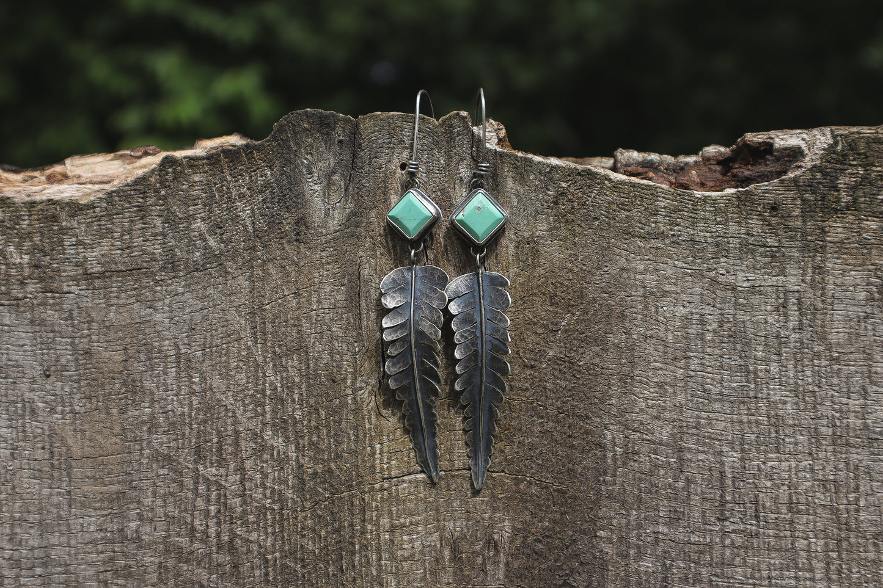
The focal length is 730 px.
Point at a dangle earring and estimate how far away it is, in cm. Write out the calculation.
Position in the image: (480, 319)
Edges: (480, 89), (480, 488)
Span in the image = 488 − 89 = 399 px
True span ≈ 7.7 cm
Depth = focal length × true span ÷ span in the image = 730 × 7.7 ÷ 399 = 14.1 cm
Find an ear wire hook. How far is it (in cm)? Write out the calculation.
Position in the image: (484, 141)
Edges: (481, 88), (481, 187)
Span in the image = 187 − 88 = 99 px
True span ≈ 1.9 cm
Depth = focal length × true span ÷ span in the image = 730 × 1.9 ÷ 99 = 14.0 cm
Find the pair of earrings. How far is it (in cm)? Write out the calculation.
Position in the image: (465, 308)
Edges: (423, 93), (437, 477)
Span in the image = √((437 − 423)² + (477 − 93)²) = 384 px
True span ≈ 7.4 cm
Depth = focal length × true span ÷ span in the image = 730 × 7.4 ÷ 384 = 14.1 cm
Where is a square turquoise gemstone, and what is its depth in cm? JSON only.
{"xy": [478, 217], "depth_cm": 13.9}
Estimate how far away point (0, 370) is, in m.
0.136
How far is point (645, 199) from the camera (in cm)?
14.1
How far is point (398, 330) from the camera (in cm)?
14.0
